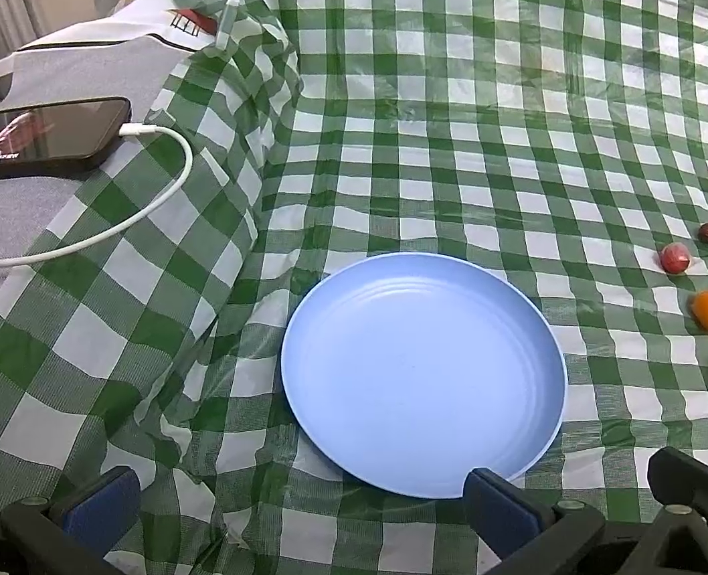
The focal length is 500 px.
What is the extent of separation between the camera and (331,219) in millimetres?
452

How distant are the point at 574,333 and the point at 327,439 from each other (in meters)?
0.221

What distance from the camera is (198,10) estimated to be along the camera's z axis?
1.425ft

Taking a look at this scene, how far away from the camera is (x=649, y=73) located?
548 mm

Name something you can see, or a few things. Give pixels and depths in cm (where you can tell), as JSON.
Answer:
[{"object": "black phone", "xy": [23, 142], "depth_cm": 25.9}, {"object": "white charging cable", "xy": [53, 255]}]

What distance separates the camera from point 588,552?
78 millimetres

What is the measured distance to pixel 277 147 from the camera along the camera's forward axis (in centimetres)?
53.3

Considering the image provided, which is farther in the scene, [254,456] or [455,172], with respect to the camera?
[455,172]

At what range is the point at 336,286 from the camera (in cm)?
37.4

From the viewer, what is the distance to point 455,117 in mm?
574

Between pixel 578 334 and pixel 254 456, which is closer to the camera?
pixel 254 456

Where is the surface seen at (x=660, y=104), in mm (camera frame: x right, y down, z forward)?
(421, -261, 554)

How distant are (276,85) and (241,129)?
4.42 inches

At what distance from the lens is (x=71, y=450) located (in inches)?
6.94

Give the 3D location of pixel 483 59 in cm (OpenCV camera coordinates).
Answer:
(16.4, -28.5, 56.0)

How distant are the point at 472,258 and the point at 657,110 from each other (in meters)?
0.400

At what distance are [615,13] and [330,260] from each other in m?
0.522

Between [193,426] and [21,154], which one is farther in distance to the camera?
[193,426]
